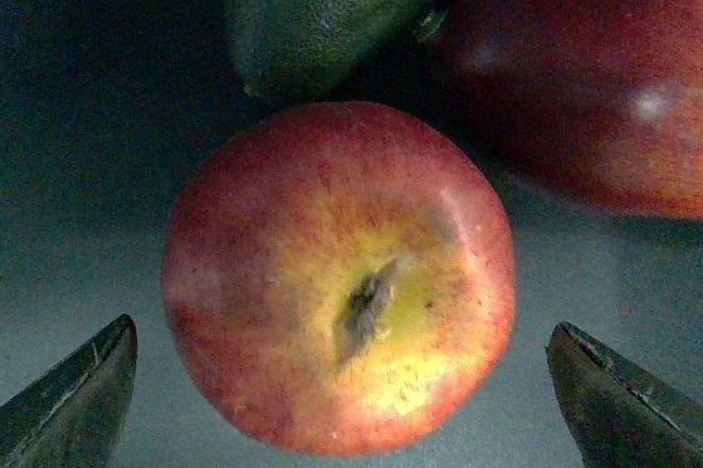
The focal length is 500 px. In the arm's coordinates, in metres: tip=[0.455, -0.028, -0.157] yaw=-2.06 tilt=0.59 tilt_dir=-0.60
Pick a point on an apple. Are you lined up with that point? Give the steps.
Apple: at (338, 276)
Where the gripper would land: (340, 337)
Offset right in the image ≈ -0.003 m
Offset up in the image ≈ 0.013 m
Image right, in the arm's axes = (cos(yaw), sin(yaw)) = (cos(-2.06), sin(-2.06)) = (-0.470, -0.883)
Image up, in the arm's axes = (-sin(yaw), cos(yaw)) = (0.883, -0.470)
Move = offset right * image right + offset up * image up = -0.003 * (-0.470, -0.883) + 0.013 * (0.883, -0.470) = (0.013, -0.003) m
Goal = tip + move = (0.455, -0.028) + (0.013, -0.003) = (0.468, -0.031) m
Distance to move = sqrt(0.013^2 + (-0.003)^2) = 0.013 m
Lined up (within 0.02 m)? 0.013 < 0.02, so yes
